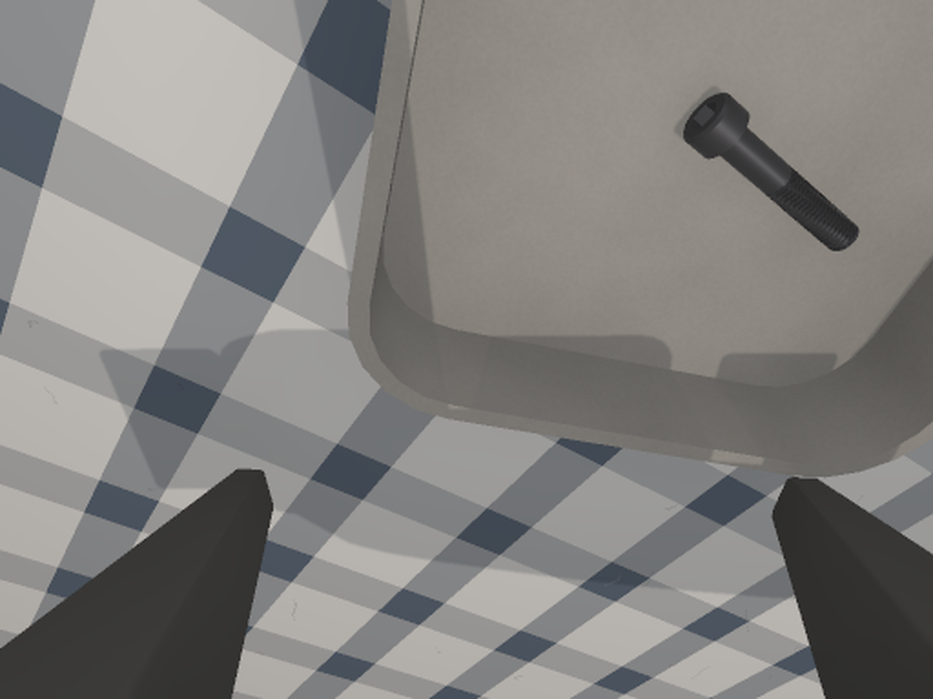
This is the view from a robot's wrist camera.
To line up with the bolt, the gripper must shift right.
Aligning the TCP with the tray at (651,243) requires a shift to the right.
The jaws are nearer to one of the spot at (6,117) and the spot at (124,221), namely the spot at (124,221).
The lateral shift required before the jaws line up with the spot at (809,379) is 0.066 m right.
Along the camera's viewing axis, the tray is 0.121 m out.
